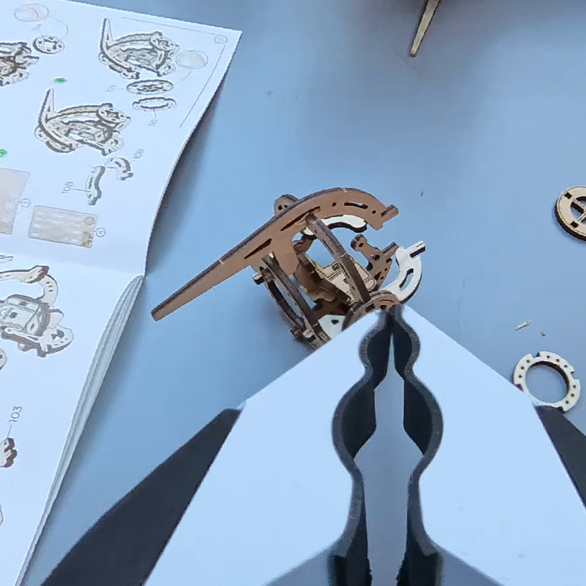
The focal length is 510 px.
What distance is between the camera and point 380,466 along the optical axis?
16.8cm

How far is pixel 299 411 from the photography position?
95 millimetres

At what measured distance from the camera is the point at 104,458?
0.179 meters

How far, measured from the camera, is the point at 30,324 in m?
0.197

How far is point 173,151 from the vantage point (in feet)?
0.773

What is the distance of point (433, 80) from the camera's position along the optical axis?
0.880 feet

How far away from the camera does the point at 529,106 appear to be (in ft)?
0.839

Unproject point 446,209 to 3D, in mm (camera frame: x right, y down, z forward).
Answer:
(70, -36, 224)

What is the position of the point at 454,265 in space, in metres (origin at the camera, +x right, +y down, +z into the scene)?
(0.070, -0.011, 0.209)

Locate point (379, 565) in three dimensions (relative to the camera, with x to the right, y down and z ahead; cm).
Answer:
(2.8, 8.7, 15.1)

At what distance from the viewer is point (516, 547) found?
0.061 m

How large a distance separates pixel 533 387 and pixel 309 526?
13.9 centimetres

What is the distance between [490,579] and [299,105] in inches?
9.45

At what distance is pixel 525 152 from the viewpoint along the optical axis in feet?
0.787
